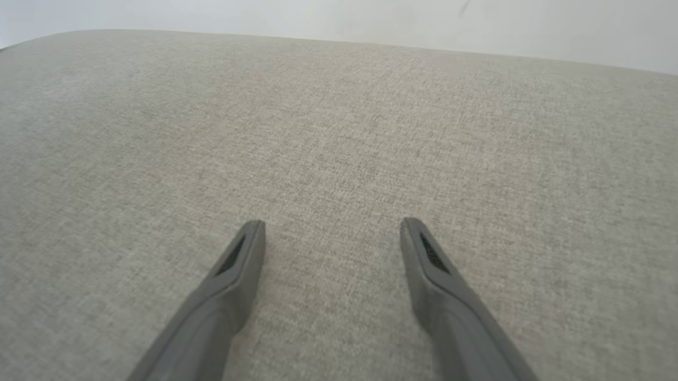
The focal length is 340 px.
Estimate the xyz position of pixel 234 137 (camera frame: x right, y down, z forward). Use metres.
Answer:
(-0.048, -0.025, 0.160)

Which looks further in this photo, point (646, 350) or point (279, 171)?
point (279, 171)

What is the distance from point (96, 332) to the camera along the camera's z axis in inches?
3.53

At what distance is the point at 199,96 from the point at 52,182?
8.5 cm

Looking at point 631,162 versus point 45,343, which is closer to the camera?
point 45,343

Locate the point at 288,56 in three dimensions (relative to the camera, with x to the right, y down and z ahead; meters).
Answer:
(-0.035, -0.094, 0.246)

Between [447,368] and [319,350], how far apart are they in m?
0.030

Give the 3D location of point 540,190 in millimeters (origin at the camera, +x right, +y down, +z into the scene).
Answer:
(71, 0, 117)

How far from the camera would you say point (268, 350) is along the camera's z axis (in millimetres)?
82

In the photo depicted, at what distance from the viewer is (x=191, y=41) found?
28.9 centimetres

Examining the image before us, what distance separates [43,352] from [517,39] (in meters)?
0.457

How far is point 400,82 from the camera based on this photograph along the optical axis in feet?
0.656

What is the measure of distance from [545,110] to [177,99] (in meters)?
0.194

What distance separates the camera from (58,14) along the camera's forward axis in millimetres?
668

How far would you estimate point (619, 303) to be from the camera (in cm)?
8.4

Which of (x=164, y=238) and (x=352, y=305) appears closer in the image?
(x=352, y=305)

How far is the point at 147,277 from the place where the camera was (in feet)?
0.328

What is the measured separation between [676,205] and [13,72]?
40.7cm

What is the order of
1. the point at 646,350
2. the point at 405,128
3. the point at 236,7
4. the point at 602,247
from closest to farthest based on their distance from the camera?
the point at 646,350
the point at 602,247
the point at 405,128
the point at 236,7

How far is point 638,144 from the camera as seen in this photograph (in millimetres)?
139

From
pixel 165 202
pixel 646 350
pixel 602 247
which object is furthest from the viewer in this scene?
pixel 165 202

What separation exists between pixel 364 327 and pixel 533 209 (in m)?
0.070

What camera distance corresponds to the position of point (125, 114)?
0.613 feet
